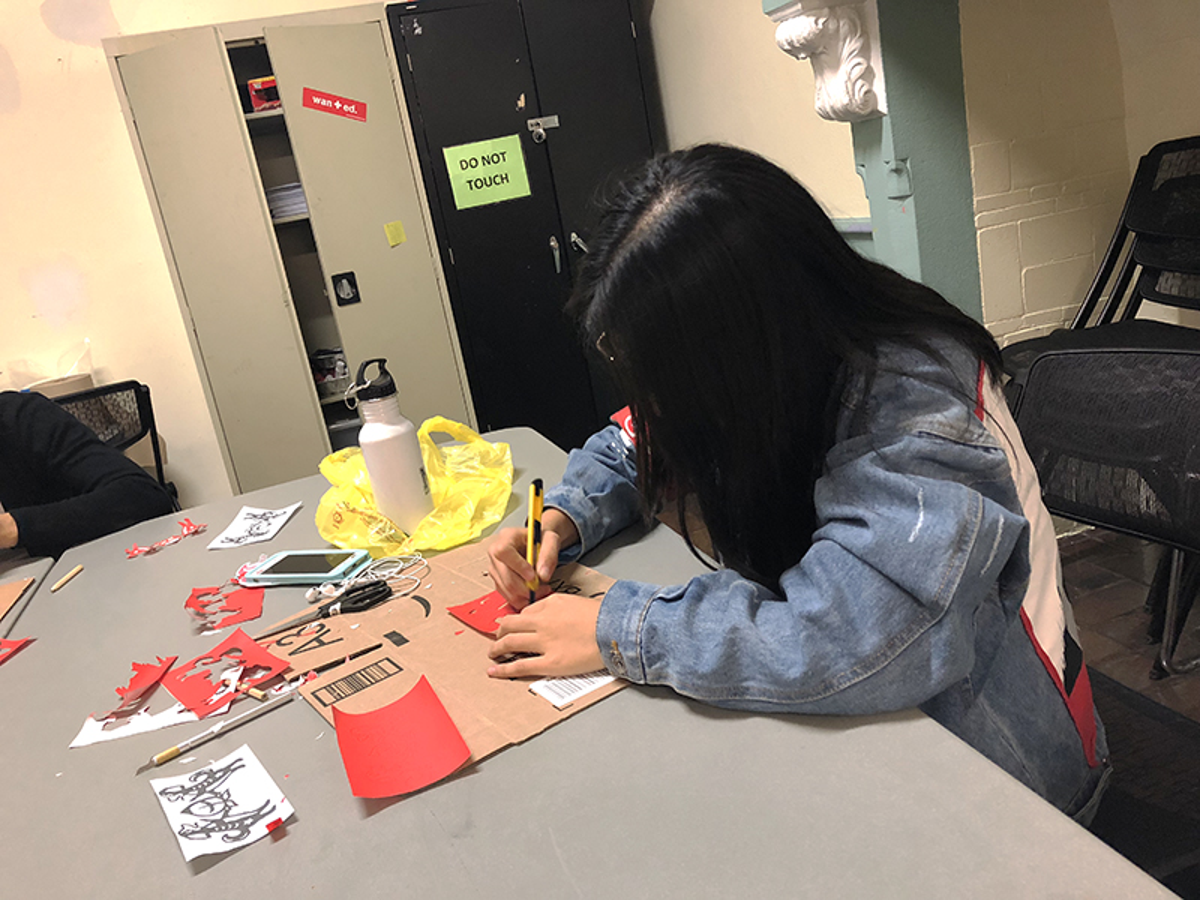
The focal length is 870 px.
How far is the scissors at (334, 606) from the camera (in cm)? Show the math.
Opposite edges: (254, 638), (392, 591)
Real size parallel to the image plane ~ 16.8 cm
Size in the image = sqrt((392 - 254)**2 + (638 - 591)**2) = 146 px
Distance from the camera = focal length * real size / size in the image = 870 * 16.8 / 146 = 100.1 cm
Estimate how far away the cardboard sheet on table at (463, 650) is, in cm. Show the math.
Opposite edges: (430, 558), (584, 710)
Real size parallel to the image plane ~ 20.7 cm
Size in the image = sqrt((584 - 430)**2 + (710 - 558)**2) = 216 px
Distance from the camera = focal length * real size / size in the image = 870 * 20.7 / 216 = 83.4 cm
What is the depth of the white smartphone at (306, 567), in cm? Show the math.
Opposite edges: (249, 570), (364, 566)
Real size parallel to the image plane ~ 15.4 cm
Size in the image = sqrt((364 - 249)**2 + (570 - 566)**2) = 115 px
Distance from the camera = focal length * real size / size in the image = 870 * 15.4 / 115 = 116.5 cm
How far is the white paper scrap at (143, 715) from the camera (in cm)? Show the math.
Opposite edges: (69, 744), (234, 686)
Real size parallel to the image plane ~ 17.2 cm
Size in the image = sqrt((234 - 69)**2 + (744 - 686)**2) = 175 px
Distance from the camera = focal length * real size / size in the image = 870 * 17.2 / 175 = 85.5 cm
